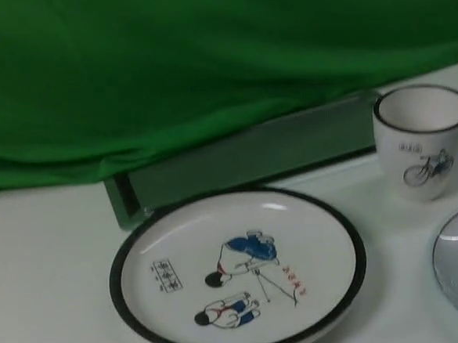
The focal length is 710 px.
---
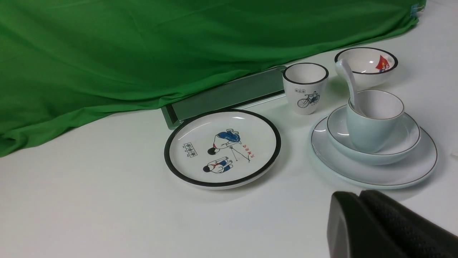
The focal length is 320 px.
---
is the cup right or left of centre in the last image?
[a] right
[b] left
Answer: [a] right
